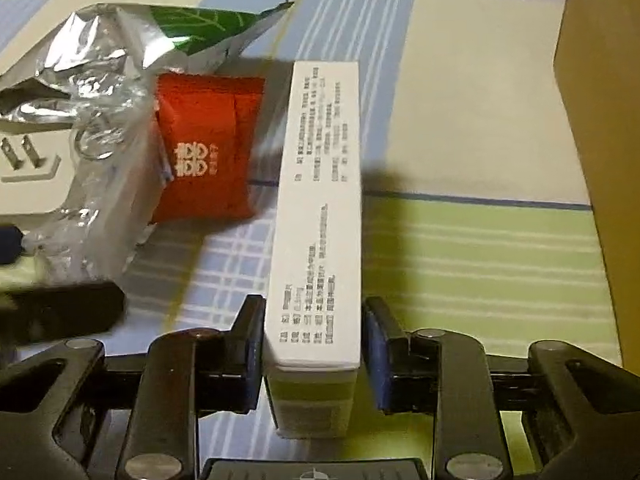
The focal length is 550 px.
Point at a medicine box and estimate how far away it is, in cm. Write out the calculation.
Location: (319, 214)
Endpoints: (273, 249), (360, 249)
Span in pixels = 360 - 273 = 87 px
Physical span ≈ 2.1 cm
Depth = focal length * physical span / span in pixels = 550 * 2.1 / 87 = 13.3 cm
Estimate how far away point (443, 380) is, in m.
0.080
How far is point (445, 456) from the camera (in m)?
0.060
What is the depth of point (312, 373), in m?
0.117
